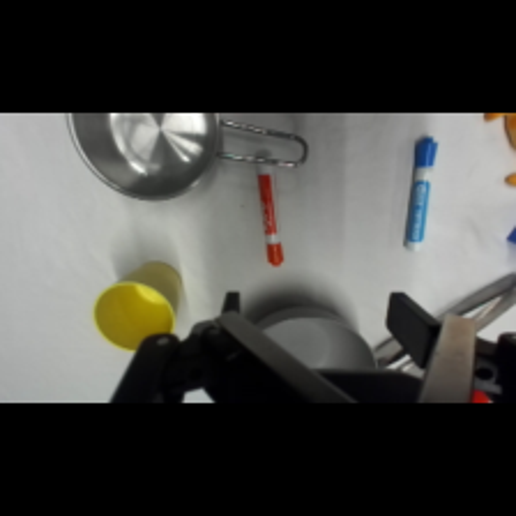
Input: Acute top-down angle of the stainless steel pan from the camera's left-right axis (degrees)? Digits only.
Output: 0
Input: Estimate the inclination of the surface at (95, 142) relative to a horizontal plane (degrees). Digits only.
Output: 83
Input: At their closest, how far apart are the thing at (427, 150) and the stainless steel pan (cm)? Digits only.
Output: 13.2
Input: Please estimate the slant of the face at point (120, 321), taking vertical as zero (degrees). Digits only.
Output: 9
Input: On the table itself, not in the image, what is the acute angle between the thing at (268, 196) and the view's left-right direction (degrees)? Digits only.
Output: 82
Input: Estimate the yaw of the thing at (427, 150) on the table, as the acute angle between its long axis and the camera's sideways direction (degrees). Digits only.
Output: 87
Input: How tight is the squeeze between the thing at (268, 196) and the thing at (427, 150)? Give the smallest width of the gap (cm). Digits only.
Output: 14.6
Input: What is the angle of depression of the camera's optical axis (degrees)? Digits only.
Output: 71
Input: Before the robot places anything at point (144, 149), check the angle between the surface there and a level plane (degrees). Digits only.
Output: 2
